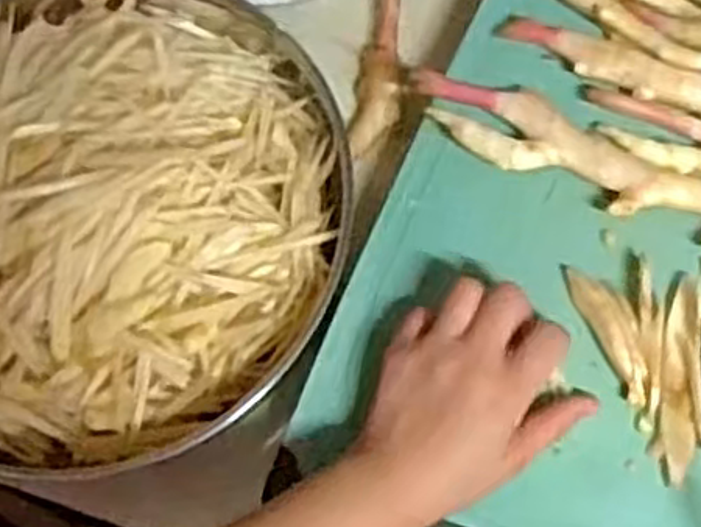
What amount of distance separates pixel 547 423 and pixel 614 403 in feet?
0.134

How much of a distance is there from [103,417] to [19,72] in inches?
8.42

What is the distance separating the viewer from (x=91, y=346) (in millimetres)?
567

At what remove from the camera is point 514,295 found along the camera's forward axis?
52.3 centimetres

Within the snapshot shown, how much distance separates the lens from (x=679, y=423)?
53.4 cm

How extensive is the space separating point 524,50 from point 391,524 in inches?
12.06

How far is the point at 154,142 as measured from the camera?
58.5 cm

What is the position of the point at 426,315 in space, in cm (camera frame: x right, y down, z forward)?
(4.1, 2.8, 53.5)

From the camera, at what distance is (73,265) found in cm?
56.1

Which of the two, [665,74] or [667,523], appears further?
[665,74]

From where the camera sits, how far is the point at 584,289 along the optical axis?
0.556 meters

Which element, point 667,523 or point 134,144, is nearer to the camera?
point 667,523

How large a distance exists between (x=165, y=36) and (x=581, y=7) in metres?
0.255

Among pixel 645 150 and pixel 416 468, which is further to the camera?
pixel 645 150

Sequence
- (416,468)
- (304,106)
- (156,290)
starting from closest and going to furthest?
1. (416,468)
2. (156,290)
3. (304,106)

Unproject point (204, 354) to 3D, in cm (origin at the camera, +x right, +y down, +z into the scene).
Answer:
(-8.1, 5.1, 56.4)

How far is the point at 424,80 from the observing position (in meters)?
0.599

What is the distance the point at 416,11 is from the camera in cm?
74.3

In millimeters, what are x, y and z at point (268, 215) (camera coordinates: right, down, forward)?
(-47, -28, 588)

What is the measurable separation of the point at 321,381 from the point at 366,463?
80 mm

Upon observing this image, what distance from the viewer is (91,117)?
60.1 cm

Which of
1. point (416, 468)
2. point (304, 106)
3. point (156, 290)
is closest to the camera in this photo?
point (416, 468)

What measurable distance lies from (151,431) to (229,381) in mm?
51
